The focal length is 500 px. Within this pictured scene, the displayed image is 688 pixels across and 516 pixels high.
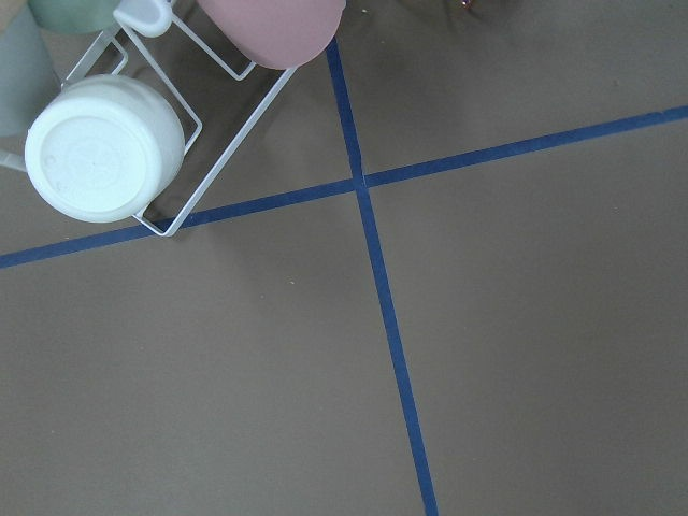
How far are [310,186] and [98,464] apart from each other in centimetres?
27.3

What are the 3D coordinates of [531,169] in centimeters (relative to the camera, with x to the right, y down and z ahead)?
(14.2, -7.0, 38.1)

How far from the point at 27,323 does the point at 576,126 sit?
449mm

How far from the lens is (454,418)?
0.386 metres

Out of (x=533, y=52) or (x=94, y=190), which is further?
(x=533, y=52)

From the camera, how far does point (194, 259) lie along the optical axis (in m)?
0.386

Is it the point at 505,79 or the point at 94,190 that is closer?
the point at 94,190

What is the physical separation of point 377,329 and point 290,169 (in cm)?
14.0

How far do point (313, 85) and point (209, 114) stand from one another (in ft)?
0.271

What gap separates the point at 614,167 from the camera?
14.95 inches

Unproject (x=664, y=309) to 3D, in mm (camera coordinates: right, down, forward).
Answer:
(245, 37, 382)

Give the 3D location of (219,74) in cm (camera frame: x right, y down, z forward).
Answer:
(-9.5, -14.2, 38.1)

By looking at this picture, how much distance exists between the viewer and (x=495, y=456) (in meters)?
0.387

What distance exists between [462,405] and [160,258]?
0.259 meters

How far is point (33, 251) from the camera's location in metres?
0.387

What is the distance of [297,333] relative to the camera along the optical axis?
386 millimetres

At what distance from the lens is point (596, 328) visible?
15.08 inches

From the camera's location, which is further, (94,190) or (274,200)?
(274,200)

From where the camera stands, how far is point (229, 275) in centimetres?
38.6

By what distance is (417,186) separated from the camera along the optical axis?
0.382 metres

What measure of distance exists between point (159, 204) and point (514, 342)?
11.51 inches
